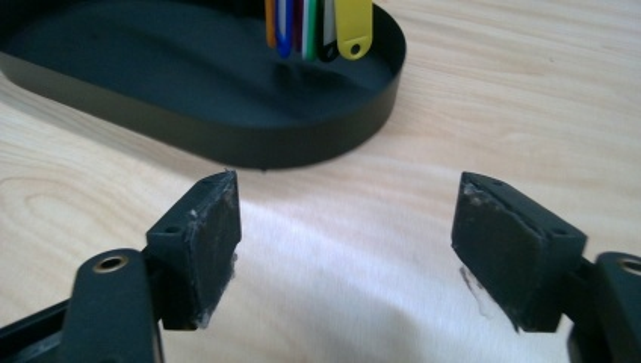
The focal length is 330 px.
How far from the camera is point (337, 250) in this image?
0.142 m

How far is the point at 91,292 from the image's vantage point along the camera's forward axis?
5.5 centimetres

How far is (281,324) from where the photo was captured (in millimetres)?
123

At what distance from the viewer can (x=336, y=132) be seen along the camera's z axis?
0.516ft

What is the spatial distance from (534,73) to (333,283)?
209mm

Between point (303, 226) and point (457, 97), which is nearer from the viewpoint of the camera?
point (303, 226)

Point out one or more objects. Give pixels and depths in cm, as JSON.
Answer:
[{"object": "tray", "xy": [318, 139], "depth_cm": 15.6}, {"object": "key tags", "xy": [310, 27], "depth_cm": 18.9}]

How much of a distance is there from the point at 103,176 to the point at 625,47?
1.209ft

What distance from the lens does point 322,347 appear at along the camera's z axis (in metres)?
0.118

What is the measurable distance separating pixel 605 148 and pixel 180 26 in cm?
29.8

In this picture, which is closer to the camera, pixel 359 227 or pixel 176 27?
pixel 359 227

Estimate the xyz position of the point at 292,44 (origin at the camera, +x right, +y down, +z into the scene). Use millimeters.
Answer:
(-17, -85, 204)

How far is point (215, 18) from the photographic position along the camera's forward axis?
26.2cm

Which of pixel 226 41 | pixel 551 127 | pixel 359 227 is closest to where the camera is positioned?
pixel 359 227

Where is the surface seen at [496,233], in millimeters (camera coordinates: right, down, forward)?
(43, 13, 80)

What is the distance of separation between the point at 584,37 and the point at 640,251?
0.201m

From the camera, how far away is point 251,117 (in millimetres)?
193

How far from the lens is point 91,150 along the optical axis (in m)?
0.174
